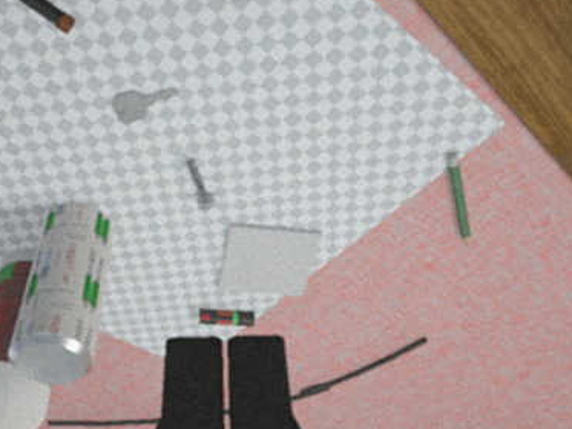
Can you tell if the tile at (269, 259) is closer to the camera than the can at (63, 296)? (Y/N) N
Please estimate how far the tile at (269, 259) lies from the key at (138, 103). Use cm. 17.2 centimetres
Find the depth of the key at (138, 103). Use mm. 415 millimetres
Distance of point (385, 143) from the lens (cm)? 46.0 centimetres
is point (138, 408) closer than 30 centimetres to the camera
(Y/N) N
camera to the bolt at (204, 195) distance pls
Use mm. 463 millimetres
